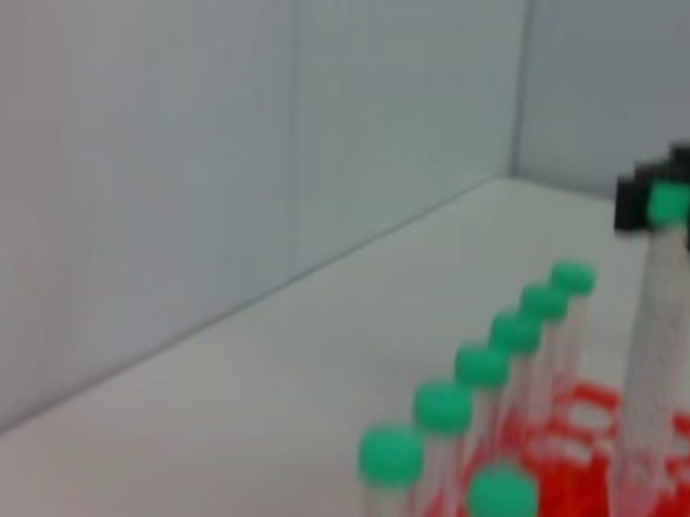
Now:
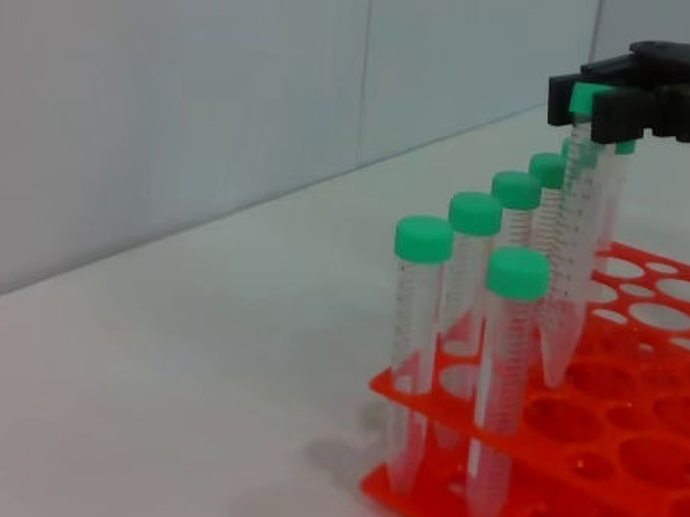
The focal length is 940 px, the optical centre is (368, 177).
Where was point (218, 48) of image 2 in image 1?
[136, 178]
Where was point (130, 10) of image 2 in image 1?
[35, 152]
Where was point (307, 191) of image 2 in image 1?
[239, 311]
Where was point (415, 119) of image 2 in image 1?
[348, 218]
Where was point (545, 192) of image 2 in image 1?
[511, 356]
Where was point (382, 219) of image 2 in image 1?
[323, 340]
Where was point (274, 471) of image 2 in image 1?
out of view
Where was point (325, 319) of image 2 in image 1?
[271, 483]
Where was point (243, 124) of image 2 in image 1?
[167, 253]
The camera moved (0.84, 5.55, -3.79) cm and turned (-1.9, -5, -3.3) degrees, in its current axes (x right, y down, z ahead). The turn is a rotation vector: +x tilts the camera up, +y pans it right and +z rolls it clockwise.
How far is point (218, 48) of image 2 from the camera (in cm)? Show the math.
Match in image 1: (136, 178)
Lens distortion: small
With the camera's turn undone = (136, 178) rotated by (1.9, 5, 3.3) degrees = (222, 136)
Shift in y = 136 - 48 = 88 px
Pixels from centre = 136 - 177 = -41 px
Depth = (focal length * move down - pixels from centre * move ahead) / shift = (940 * 5.55 - (-41) * (-3.79)) / 88 = (5217 - 155.39) / 88 = 5061.61 / 88 = 57.5 cm
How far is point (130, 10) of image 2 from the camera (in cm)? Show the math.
Match in image 1: (35, 152)
Lens distortion: small
With the camera's turn undone = (35, 152) rotated by (1.9, 5, 3.3) degrees = (127, 105)
Shift in y = 105 - 10 = 95 px
Pixels from centre = 105 - 177 = -72 px
Depth = (focal length * move down - pixels from centre * move ahead) / shift = (940 * 5.55 - (-72) * (-3.79)) / 95 = (5217 - 272.88) / 95 = 4944.12 / 95 = 52.0 cm
